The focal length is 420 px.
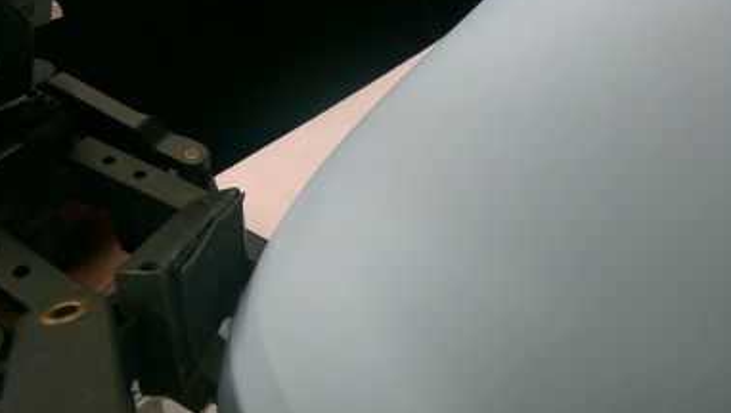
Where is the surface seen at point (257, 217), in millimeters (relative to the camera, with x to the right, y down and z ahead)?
(-88, 9, 336)

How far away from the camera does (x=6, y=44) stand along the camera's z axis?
89mm

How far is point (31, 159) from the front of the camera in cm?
10.1

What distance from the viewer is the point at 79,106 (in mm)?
117

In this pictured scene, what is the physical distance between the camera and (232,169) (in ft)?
1.419

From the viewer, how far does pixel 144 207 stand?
0.111 meters

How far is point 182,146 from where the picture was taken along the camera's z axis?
0.134 metres

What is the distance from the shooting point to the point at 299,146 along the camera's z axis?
41.8 centimetres

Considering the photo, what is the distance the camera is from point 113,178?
0.356 feet

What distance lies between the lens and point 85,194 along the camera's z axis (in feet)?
0.376
